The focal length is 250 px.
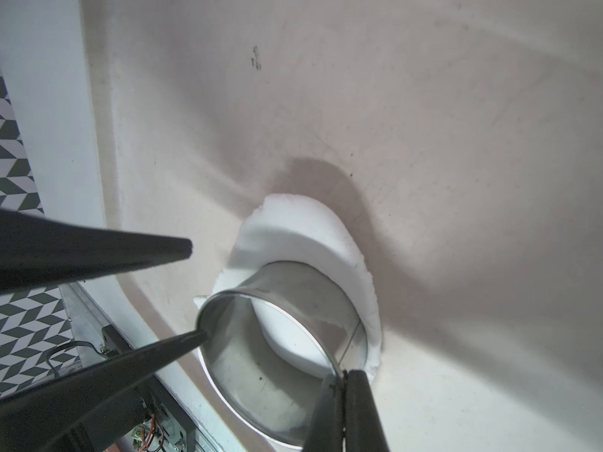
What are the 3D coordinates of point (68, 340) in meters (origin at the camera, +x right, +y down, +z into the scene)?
(-0.542, 0.252, 0.632)

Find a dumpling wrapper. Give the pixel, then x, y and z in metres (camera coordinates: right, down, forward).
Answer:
(289,333), at (-0.005, 0.053, 0.132)

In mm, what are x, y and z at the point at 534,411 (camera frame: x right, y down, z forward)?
(86, 64, 85)

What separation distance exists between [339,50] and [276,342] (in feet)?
0.423

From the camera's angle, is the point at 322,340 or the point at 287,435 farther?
the point at 287,435

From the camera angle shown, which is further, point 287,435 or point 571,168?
point 287,435

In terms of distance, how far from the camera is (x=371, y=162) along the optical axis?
9.3 cm

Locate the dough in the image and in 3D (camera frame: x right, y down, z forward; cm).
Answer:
[293,230], at (-0.3, 0.2, 11.1)

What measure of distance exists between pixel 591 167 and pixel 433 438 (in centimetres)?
12.1

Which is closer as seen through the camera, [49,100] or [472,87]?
[472,87]

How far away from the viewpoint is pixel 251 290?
10.1 centimetres

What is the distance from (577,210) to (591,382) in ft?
0.180

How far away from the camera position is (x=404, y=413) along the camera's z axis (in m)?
0.119

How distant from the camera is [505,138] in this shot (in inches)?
2.69

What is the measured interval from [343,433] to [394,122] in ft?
0.300

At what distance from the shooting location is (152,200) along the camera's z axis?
0.629 feet

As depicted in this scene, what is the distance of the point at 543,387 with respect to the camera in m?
0.082

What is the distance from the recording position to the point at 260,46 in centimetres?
10.7

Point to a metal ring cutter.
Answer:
[300, 281]

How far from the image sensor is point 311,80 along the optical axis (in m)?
0.098
